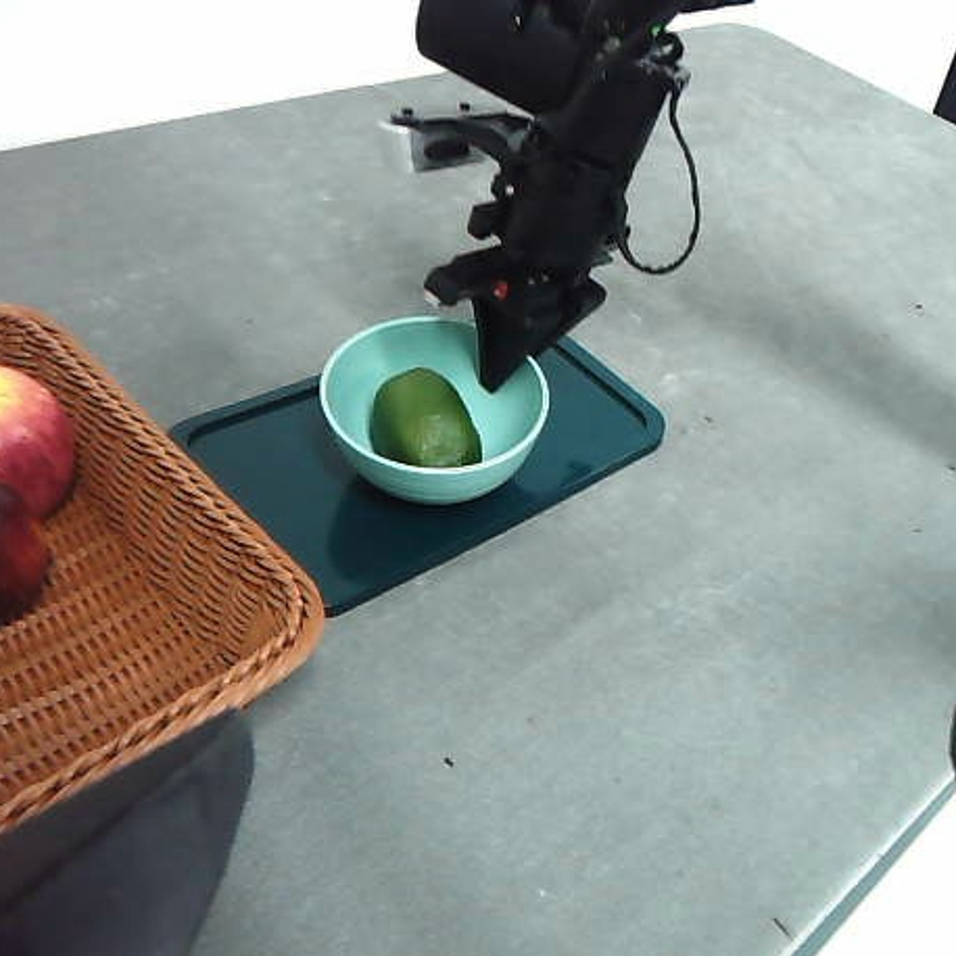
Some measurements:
If the image were mirrored left to right before planning, on which side, left or right, would the wicker basket at (176, 614) appear? Answer: right
With columns numbered from the left edge, is the column shift that would bring the wicker basket at (176, 614) to the centre negative or positive? Answer: positive
